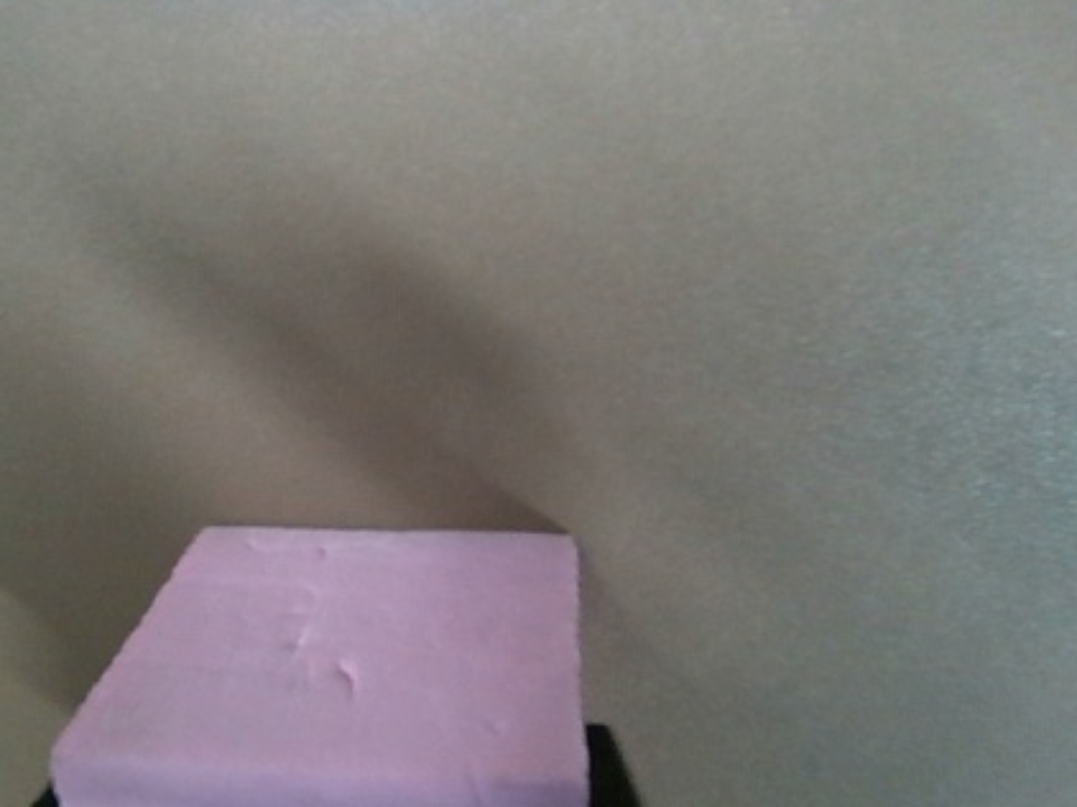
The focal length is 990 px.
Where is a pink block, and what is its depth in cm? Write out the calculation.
Location: (320, 769)
Endpoints: (54, 776), (585, 776)
Size in pixels = 585 − 54 = 531 px
Real size ≈ 6.3 cm
Distance = focal length × real size ÷ size in pixels = 990 × 6.3 ÷ 531 = 11.7 cm
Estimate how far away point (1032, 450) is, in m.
0.150
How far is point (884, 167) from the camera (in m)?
0.137
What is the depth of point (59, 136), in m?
0.148
